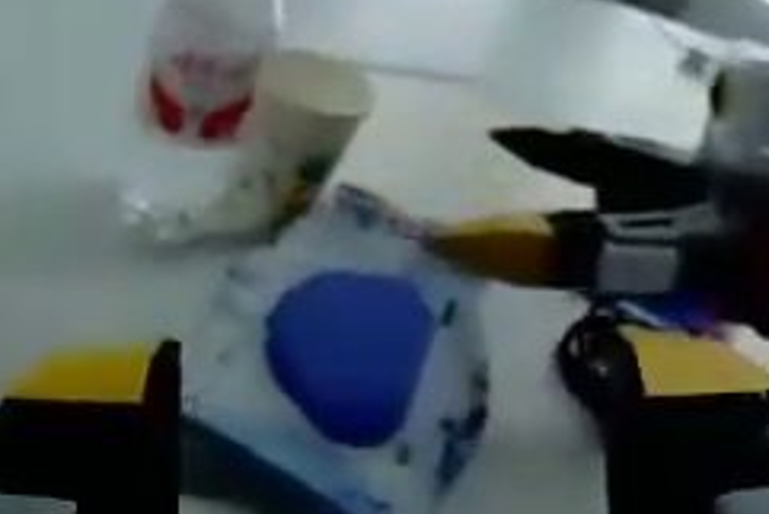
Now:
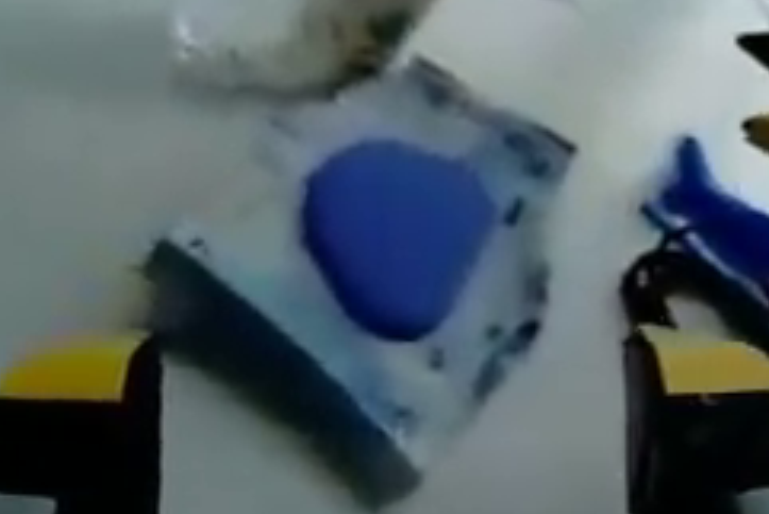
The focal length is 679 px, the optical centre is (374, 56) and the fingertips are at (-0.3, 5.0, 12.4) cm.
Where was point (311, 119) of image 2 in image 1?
[259, 265]
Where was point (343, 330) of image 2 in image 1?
[318, 446]
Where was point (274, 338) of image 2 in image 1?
[260, 465]
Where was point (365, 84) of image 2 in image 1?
[300, 221]
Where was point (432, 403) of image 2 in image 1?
[404, 494]
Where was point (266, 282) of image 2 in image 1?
[247, 419]
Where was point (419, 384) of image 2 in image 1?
[391, 479]
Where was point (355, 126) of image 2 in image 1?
[297, 265]
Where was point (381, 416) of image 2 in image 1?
[362, 512]
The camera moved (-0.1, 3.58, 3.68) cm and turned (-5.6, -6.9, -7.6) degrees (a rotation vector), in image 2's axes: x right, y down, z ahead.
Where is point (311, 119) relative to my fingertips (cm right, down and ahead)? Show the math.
Same point in image 1: (259, 265)
Lens distortion: too large to triangulate
Estimated depth ≈ 28.2 cm
Right of the camera = (x − centre x) × depth ÷ focal length = (311 − 374) × 28.2 ÷ 679 = -2.6 cm
Down from the camera = (y − centre y) × depth ÷ focal length = (119 − 56) × 28.2 ÷ 679 = 2.6 cm
Offset = (right, down, depth) − fingertips = (-2.6, 2.6, 28.2) − (-0.3, 5.0, 12.4) = (-2.3, -2.4, 15.8) cm
Between the fingers? no
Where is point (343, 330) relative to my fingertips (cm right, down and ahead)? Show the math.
Same point in image 1: (318, 446)
Lens distortion: too large to triangulate
Estimated depth ≈ 20.6 cm
Right of the camera ≈ -1.0 cm
Down from the camera ≈ 8.8 cm
Offset = (right, down, depth) − fingertips = (-1.0, 8.8, 20.6) − (-0.3, 5.0, 12.4) = (-0.7, 3.8, 8.2) cm
Between the fingers? no
